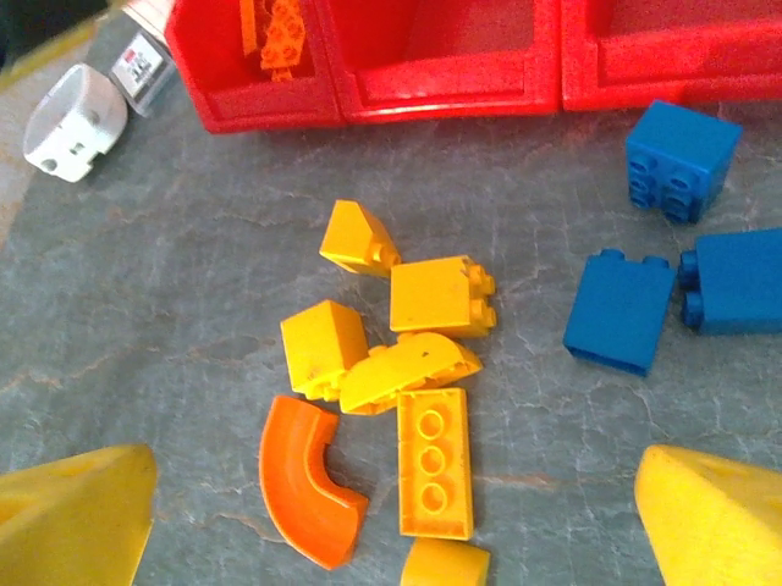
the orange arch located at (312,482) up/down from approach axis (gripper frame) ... 115mm down
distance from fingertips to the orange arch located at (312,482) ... 158mm
